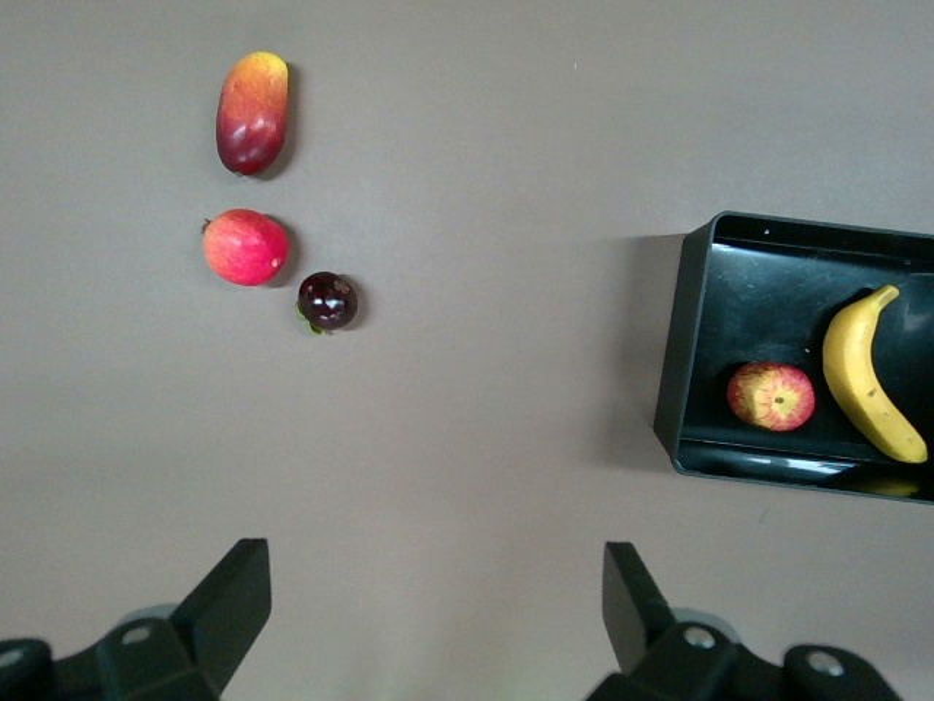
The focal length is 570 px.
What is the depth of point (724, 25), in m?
0.565
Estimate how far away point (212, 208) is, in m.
0.612
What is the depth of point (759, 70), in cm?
56.9
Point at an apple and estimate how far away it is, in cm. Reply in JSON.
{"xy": [769, 395], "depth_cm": 54.7}
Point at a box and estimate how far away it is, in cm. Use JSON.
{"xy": [763, 281], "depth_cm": 59.7}
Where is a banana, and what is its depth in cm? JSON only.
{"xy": [857, 393], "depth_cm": 56.8}
